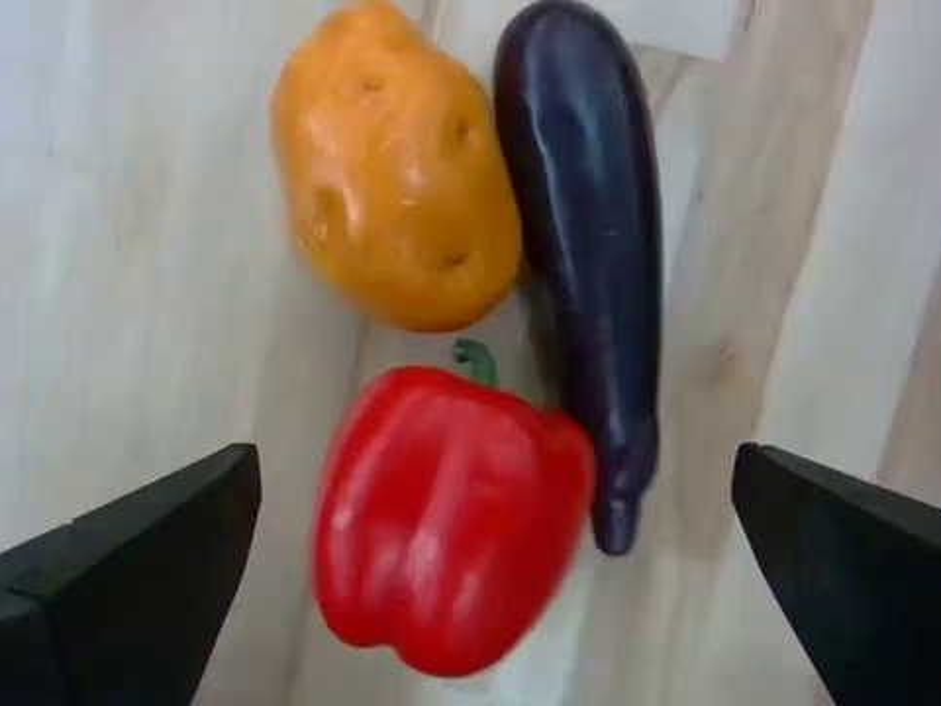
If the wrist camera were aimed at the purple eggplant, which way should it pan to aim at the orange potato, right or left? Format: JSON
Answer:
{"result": "left"}
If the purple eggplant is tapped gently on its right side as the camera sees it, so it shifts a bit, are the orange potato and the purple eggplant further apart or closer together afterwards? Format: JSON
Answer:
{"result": "closer together"}
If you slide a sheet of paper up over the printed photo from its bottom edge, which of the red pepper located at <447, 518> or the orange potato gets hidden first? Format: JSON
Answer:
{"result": "the red pepper"}
